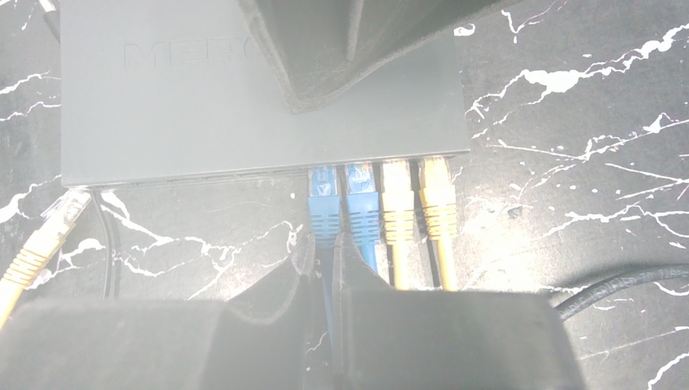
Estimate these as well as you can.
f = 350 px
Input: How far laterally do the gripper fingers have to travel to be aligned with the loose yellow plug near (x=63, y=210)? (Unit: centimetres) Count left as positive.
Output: +11.0
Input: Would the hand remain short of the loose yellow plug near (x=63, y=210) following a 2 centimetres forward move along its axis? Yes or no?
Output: no
